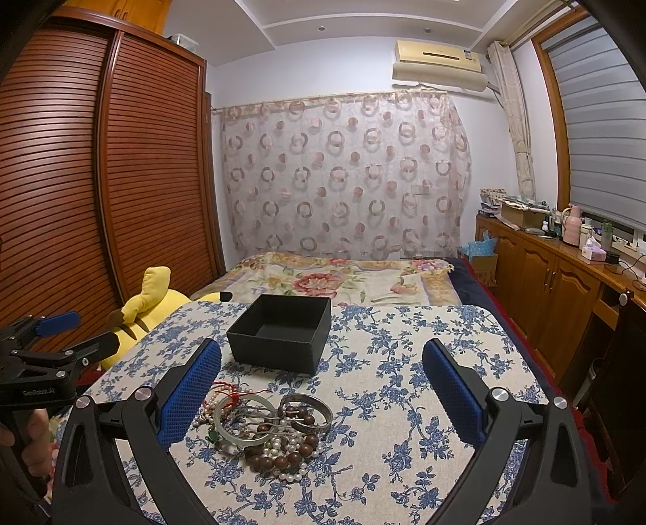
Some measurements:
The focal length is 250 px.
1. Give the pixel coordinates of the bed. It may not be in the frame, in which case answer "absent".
(343, 279)
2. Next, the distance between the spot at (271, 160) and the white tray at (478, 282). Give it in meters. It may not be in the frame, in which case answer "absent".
absent
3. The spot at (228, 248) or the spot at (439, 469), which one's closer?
spot at (439, 469)
